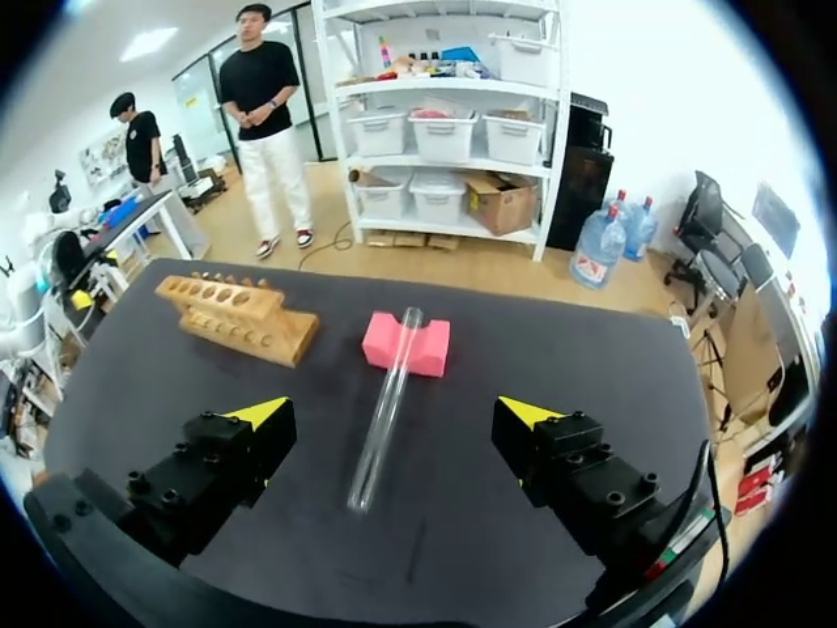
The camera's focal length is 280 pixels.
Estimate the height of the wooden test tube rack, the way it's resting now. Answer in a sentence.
As it sits, the wooden test tube rack is 3.4 inches tall.
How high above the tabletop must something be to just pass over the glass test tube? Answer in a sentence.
The top of the glass test tube is 0.7 inches above the tabletop.
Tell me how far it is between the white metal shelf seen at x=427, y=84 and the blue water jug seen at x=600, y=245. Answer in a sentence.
Going straight from the white metal shelf seen at x=427, y=84 to the blue water jug seen at x=600, y=245 covers 45.9 inches.
